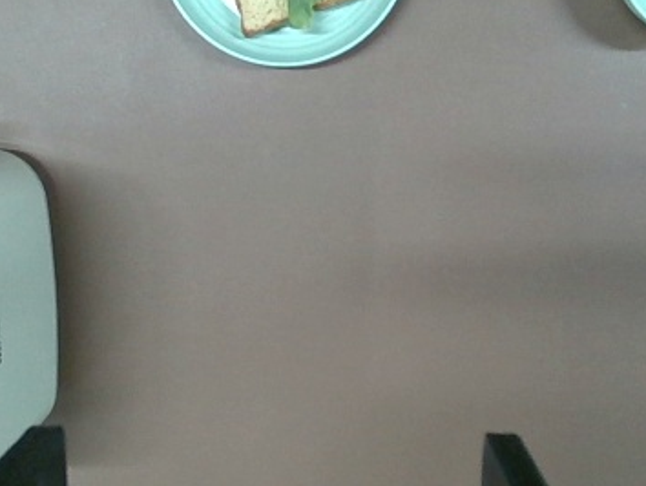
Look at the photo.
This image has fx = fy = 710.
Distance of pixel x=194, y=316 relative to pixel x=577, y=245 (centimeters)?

33.4 cm.

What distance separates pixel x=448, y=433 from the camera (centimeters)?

64.0 cm.

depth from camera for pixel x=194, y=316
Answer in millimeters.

623 mm.

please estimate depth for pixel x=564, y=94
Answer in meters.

0.572 m.

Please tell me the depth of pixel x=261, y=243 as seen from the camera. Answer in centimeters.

60.7 cm.

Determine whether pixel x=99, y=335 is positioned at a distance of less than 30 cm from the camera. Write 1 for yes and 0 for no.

0

